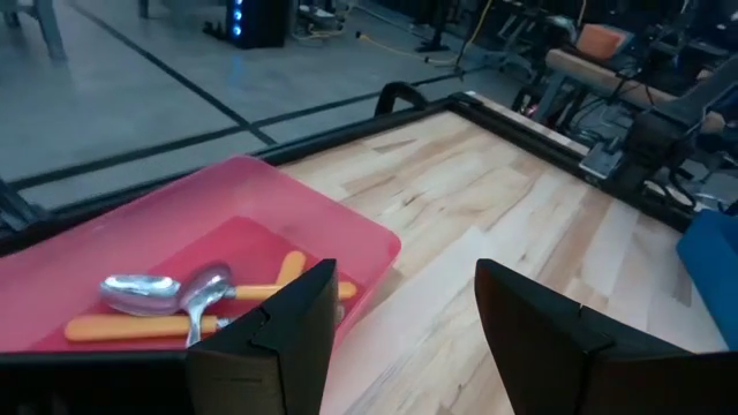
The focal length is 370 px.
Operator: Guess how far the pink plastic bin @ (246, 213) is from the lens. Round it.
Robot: The pink plastic bin @ (246, 213) sits about 37 cm away.
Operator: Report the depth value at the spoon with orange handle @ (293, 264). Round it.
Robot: The depth is 33 cm.
